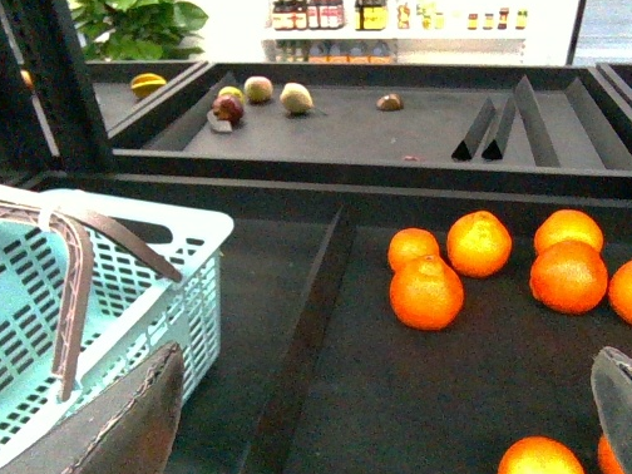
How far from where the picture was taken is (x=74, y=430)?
0.242 ft

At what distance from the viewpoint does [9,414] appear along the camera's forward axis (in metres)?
0.596

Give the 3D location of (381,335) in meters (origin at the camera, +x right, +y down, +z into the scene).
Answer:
(0.089, 0.133, 0.668)

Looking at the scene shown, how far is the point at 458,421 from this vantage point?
0.547m

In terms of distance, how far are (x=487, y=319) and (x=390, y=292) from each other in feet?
0.456

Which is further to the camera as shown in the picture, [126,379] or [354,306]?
[354,306]

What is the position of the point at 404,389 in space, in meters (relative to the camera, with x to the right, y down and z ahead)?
(0.107, 0.184, 0.593)

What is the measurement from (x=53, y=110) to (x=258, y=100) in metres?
0.626

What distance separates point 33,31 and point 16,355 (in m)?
0.542

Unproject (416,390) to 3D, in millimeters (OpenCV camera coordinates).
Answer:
(122, 185, 589)

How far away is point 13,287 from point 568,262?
0.700m

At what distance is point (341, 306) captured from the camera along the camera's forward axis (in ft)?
2.382

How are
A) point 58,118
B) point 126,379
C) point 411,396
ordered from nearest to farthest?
point 126,379 < point 411,396 < point 58,118

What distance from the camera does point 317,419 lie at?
571mm

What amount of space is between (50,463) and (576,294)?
67.3 centimetres

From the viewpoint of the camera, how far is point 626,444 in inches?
3.34

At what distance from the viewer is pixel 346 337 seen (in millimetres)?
671

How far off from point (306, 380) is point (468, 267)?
0.295 meters

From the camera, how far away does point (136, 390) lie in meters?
0.083

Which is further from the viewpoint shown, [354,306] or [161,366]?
[354,306]

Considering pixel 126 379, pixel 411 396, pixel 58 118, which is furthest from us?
pixel 58 118

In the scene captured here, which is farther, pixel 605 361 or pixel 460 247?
pixel 460 247

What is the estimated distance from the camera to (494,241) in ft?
2.332
